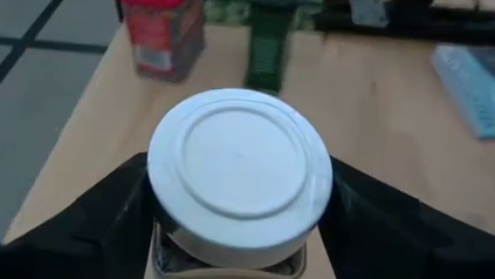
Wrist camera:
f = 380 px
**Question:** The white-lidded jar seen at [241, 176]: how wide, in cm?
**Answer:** 4.3 centimeters

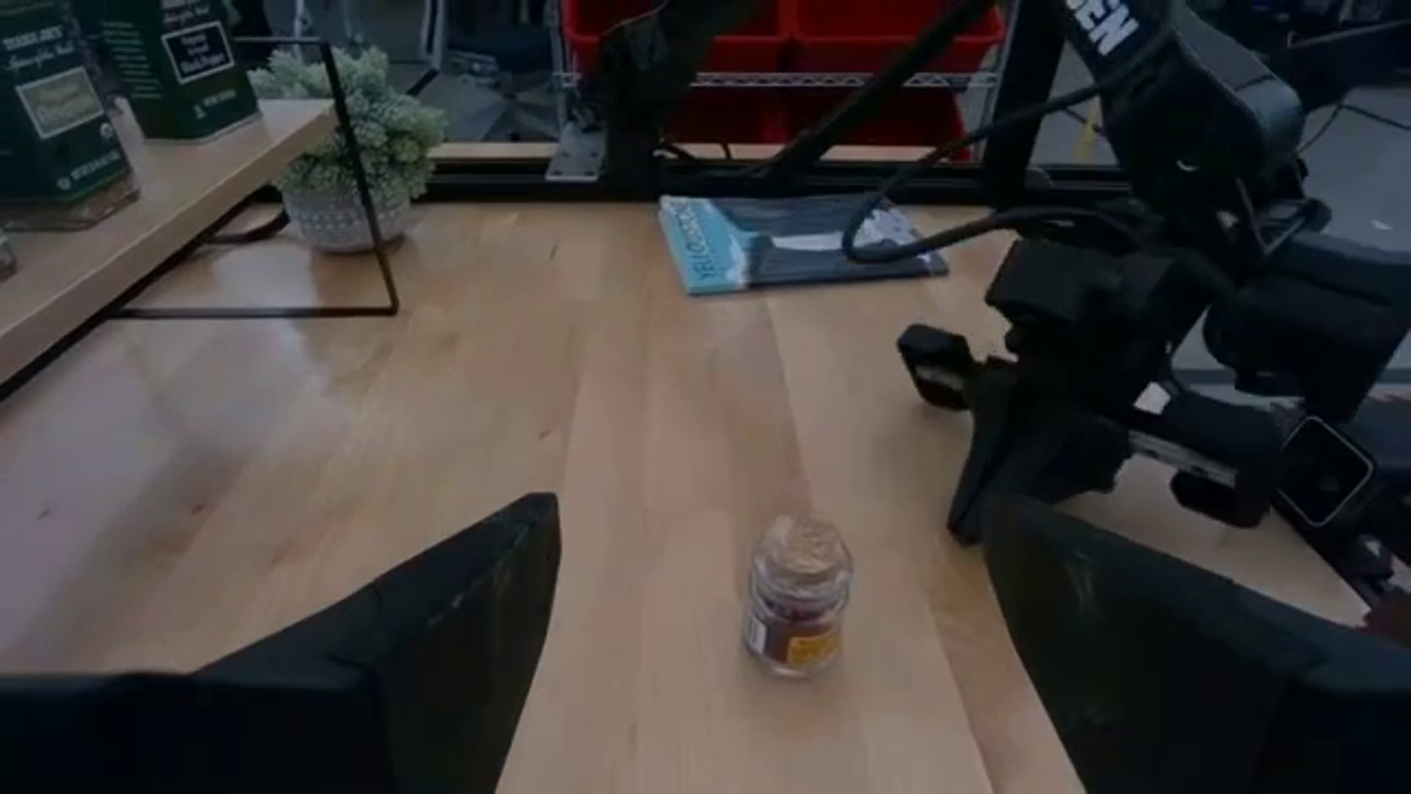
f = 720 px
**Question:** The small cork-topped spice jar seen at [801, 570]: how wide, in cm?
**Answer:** 3.5 centimeters

